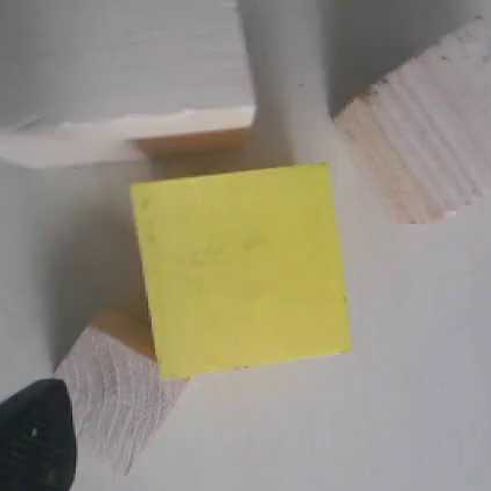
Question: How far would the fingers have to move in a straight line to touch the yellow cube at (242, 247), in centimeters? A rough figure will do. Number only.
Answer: 7

